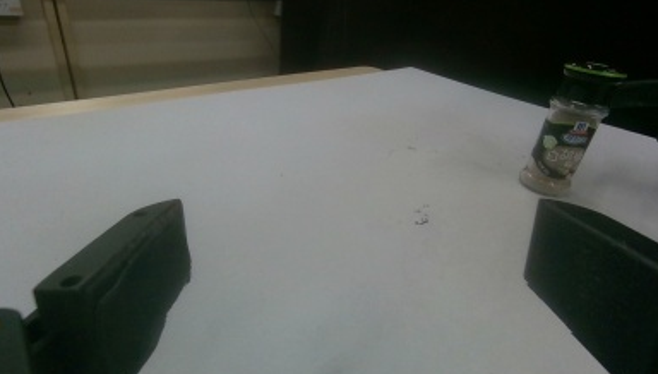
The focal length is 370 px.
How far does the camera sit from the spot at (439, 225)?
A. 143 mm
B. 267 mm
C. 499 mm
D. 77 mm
B
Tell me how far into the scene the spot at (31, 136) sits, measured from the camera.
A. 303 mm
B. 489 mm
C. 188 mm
A
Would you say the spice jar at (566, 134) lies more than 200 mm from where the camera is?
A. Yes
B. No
A
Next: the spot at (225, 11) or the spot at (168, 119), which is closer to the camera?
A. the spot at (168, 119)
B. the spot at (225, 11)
A
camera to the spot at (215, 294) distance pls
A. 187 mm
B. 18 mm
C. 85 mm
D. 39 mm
A
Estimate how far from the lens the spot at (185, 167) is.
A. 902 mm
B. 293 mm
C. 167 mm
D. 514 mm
B
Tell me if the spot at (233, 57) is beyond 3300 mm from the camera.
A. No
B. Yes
A
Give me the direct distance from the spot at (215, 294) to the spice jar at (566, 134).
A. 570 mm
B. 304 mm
B
